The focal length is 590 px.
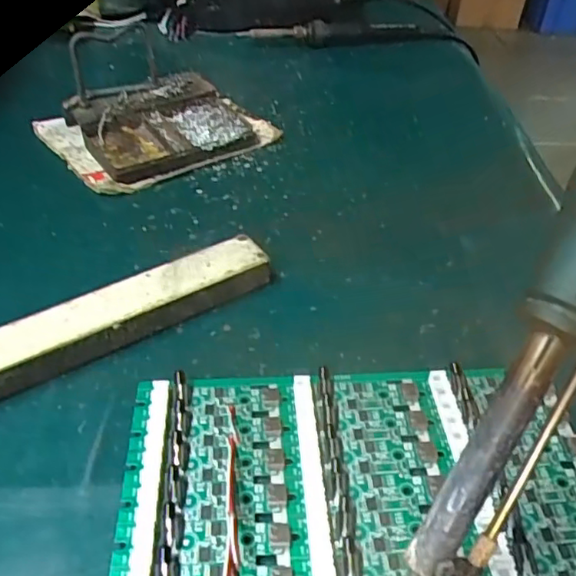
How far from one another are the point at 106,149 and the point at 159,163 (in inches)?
1.90

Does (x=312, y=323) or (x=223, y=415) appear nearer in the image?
(x=223, y=415)

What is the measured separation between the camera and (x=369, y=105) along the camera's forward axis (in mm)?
504

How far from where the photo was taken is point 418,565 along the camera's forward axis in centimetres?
18.0

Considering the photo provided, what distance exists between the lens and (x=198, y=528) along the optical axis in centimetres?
22.1

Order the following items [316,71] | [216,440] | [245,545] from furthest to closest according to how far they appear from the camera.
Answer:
1. [316,71]
2. [216,440]
3. [245,545]

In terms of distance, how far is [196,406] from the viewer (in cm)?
26.3

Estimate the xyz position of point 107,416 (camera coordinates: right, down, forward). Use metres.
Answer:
(-0.080, 0.057, 0.262)

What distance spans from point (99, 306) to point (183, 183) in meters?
0.146

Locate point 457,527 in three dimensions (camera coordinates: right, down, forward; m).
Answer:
(0.051, 0.072, 0.179)

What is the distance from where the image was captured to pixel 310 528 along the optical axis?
8.68 inches

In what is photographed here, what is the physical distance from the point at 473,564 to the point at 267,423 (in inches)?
3.90

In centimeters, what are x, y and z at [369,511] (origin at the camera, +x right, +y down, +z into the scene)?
(3.1, 8.6, 22.8)

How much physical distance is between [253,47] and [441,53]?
188 millimetres

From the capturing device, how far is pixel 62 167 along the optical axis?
0.412 m

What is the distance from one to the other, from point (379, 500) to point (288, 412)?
0.181 ft

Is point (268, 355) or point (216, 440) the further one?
point (268, 355)

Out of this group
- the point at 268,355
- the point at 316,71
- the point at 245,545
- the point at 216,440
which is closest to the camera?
the point at 245,545

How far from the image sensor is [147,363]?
0.934 feet

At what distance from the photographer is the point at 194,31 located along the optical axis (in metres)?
0.606

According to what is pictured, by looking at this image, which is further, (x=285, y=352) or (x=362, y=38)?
(x=362, y=38)

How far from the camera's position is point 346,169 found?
0.429 m

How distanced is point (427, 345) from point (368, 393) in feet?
0.161
